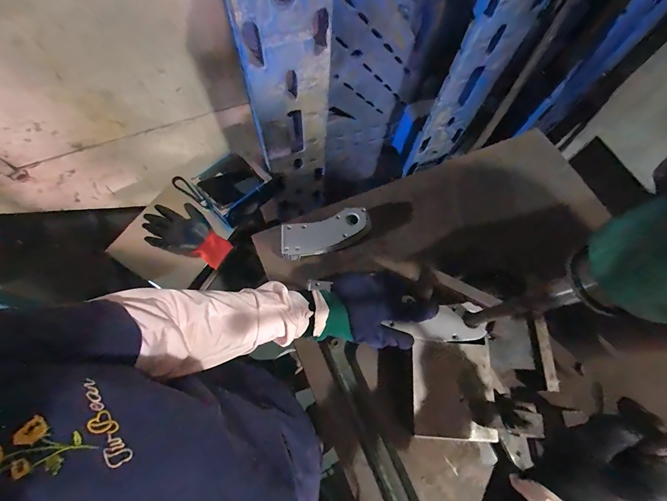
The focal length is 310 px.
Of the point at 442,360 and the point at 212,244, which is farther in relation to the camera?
the point at 212,244

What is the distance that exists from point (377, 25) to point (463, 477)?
0.820 m

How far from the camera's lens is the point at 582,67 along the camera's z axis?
2.708 ft

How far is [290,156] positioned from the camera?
2.350 ft

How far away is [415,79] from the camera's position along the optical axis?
2.620 ft

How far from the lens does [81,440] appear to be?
171 millimetres

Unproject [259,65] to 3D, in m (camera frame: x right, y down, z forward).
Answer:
(-0.120, -0.299, 0.502)

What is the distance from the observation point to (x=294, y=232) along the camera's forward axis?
24.20 inches

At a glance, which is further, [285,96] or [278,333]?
[285,96]

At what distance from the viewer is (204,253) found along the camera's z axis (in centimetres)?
73.5

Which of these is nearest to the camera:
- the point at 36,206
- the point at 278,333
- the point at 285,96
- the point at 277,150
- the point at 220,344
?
the point at 220,344

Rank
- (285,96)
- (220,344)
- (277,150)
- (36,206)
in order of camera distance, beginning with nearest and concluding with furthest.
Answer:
(220,344), (285,96), (277,150), (36,206)

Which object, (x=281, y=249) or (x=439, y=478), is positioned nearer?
(x=439, y=478)

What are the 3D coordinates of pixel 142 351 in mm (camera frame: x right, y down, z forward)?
(-170, 90, 276)

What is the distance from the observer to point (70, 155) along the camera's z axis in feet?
2.239

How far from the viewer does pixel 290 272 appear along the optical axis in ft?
2.069

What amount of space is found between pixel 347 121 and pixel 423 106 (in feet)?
0.754

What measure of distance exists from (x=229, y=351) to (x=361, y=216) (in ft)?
1.163

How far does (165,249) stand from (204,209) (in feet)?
0.424

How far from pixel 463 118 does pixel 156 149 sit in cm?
78.6

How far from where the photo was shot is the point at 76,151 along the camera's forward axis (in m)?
0.680

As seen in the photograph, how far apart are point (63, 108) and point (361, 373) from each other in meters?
0.761

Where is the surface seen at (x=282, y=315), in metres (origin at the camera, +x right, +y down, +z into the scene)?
(-0.064, 0.083, 0.396)
